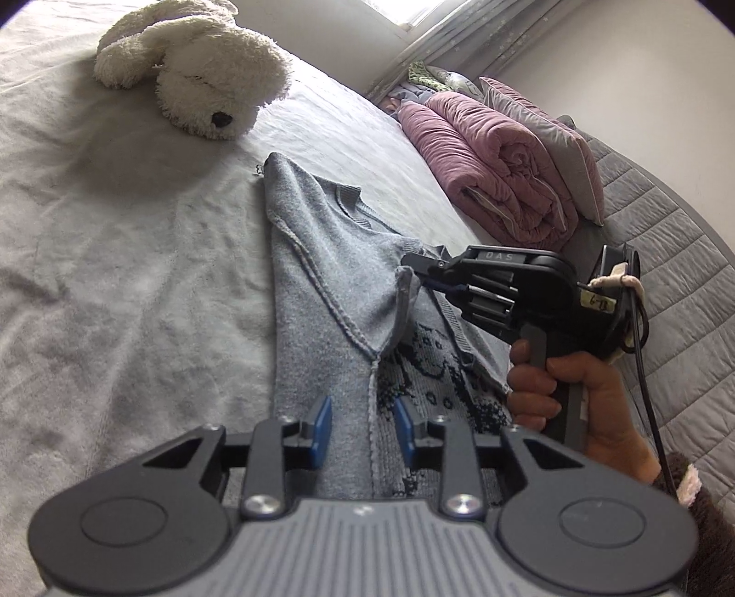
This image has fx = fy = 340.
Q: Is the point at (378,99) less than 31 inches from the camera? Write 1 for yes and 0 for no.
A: 0
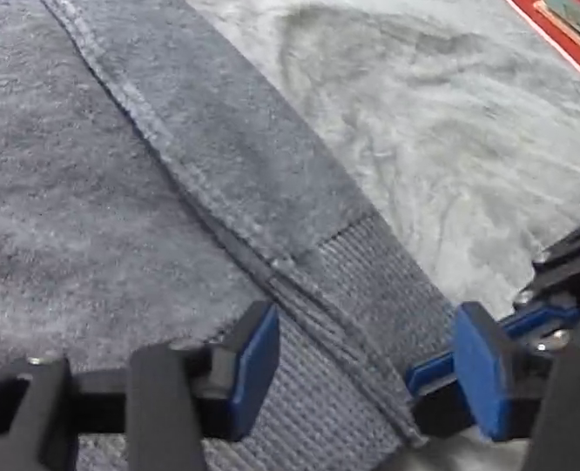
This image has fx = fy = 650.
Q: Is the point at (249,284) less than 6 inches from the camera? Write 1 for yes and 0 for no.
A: 0
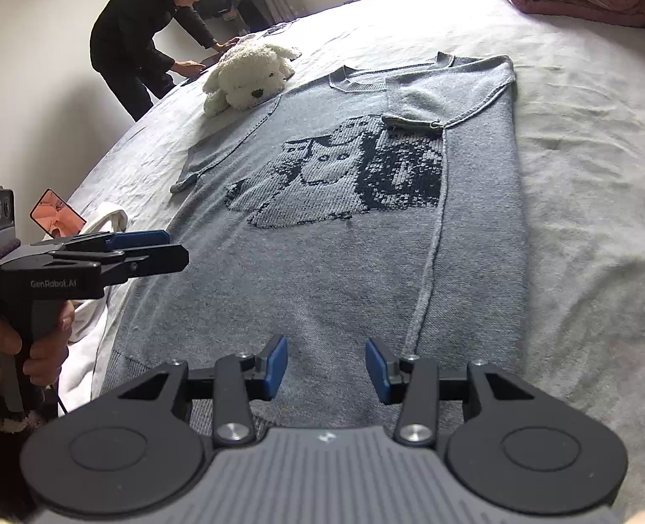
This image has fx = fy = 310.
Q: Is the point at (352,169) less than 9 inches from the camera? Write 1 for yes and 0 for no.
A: 0
